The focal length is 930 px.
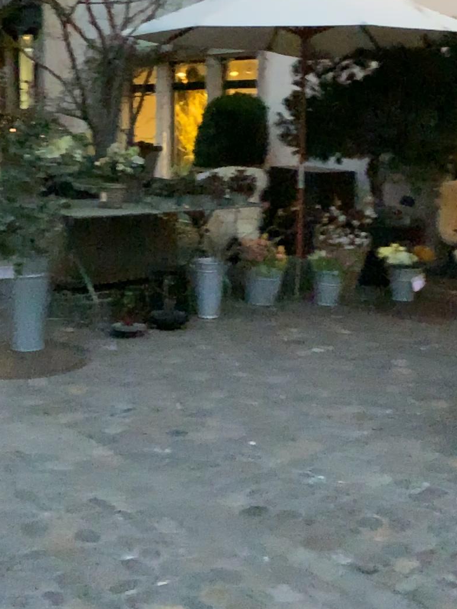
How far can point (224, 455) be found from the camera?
12.4 ft

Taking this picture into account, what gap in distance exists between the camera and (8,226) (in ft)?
15.4

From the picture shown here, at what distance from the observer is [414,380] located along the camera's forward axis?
16.0ft

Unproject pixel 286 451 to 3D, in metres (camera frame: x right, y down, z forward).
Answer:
(0.24, 0.60, 3.85)

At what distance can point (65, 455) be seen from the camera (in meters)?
3.68

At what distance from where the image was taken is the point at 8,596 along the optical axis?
2591 mm

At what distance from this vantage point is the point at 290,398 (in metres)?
4.50

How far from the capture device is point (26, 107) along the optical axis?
490cm

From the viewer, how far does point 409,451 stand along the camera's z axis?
3904 millimetres

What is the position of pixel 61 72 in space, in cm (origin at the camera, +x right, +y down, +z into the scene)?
(-86, -119, 474)

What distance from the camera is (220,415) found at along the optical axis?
4230 millimetres
